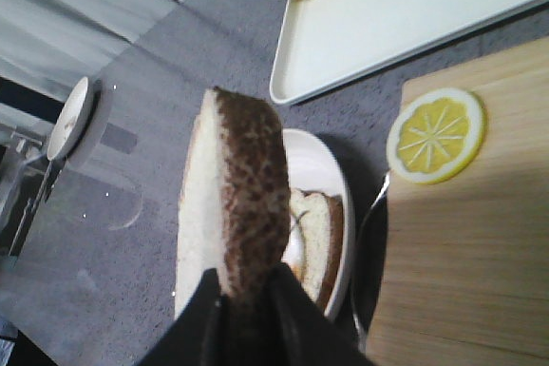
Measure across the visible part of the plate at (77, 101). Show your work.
True size ≈ 19.5 cm
Edge pixels: (54, 159), (89, 82)
Size in pixels = √((89 − 54)² + (159 − 82)²) = 85 px
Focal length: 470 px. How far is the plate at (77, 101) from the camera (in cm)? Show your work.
Distance = focal length × true size ÷ size in pixels = 470 × 19.5 ÷ 85 = 107.8 cm
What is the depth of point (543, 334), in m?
0.189
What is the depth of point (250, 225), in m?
0.101
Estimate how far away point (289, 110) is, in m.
0.428
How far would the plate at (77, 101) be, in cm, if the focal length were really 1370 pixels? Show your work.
Distance = focal length × true size ÷ size in pixels = 1370 × 19.5 ÷ 85 = 314.3 cm
